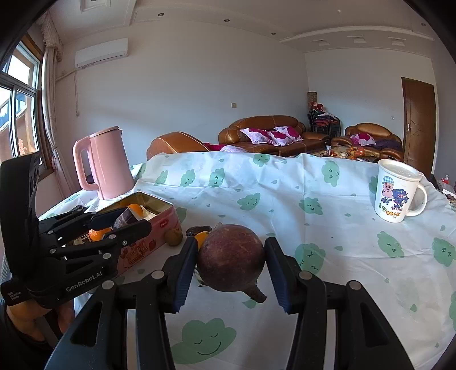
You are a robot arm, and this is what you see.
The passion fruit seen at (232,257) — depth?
9.6 cm

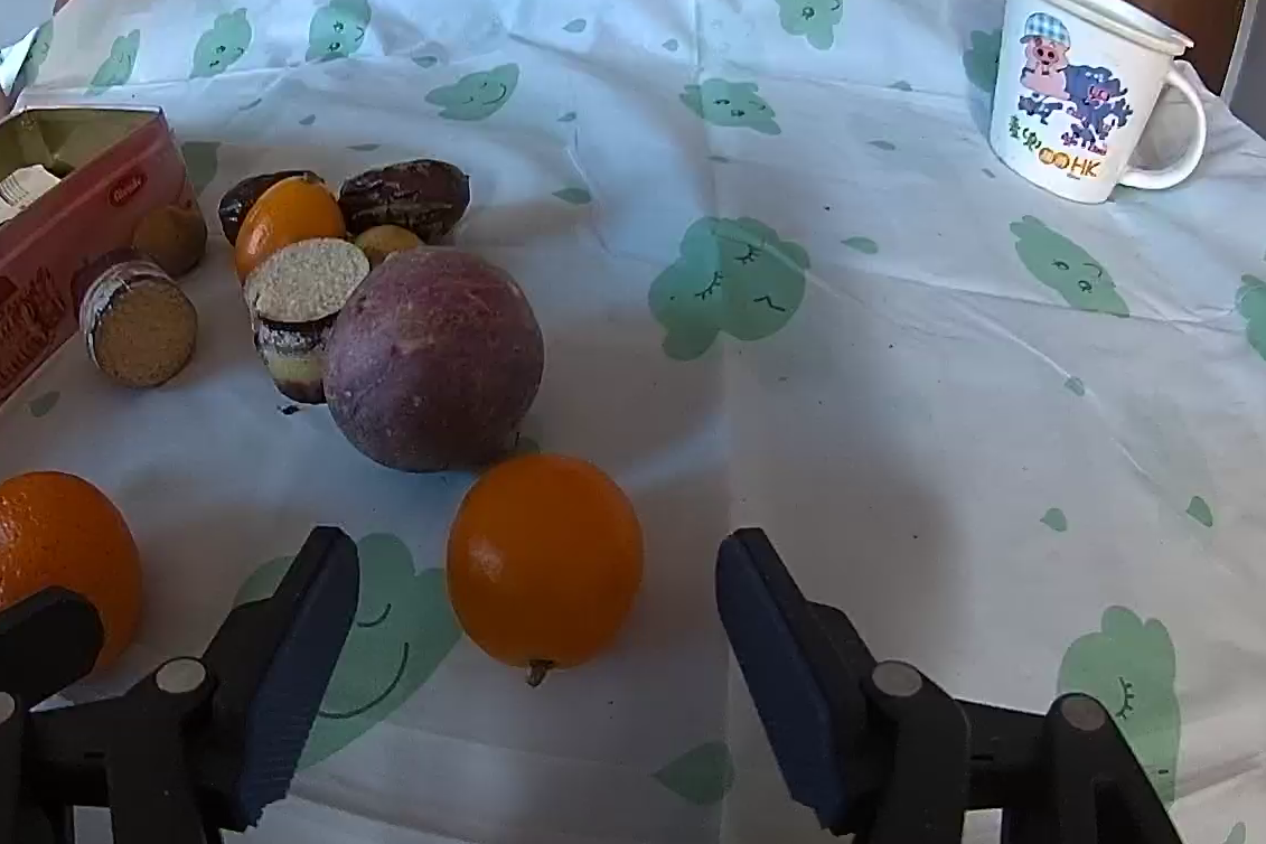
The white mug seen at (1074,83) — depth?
21.5 cm

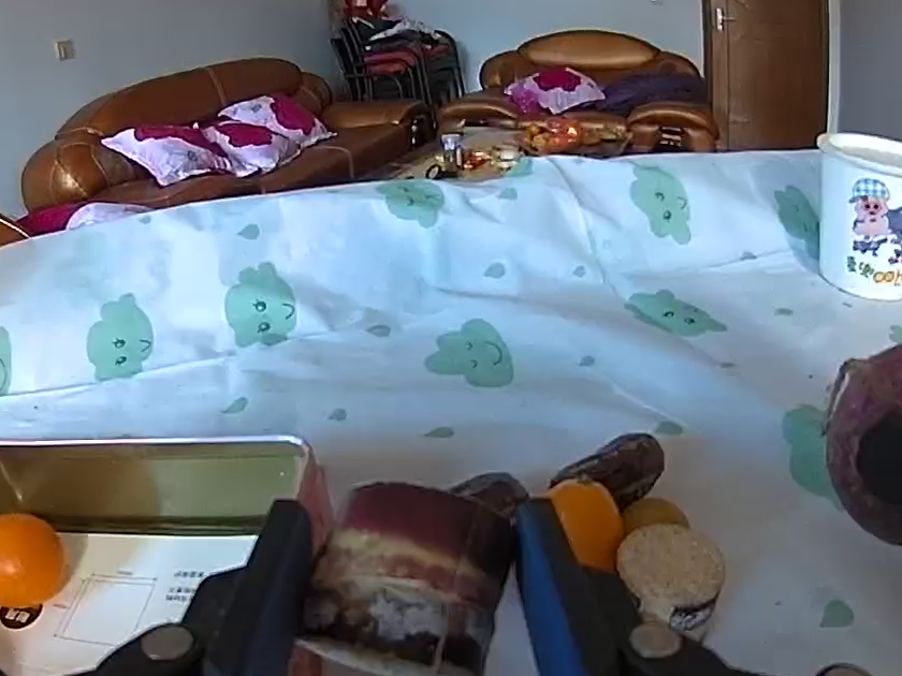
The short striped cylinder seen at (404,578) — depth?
10.0 cm

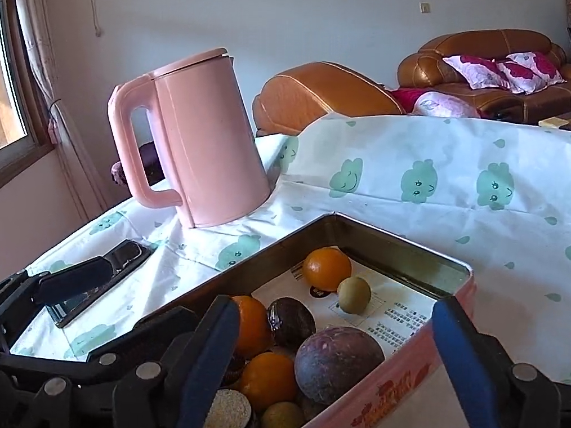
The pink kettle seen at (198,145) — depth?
39.6 cm

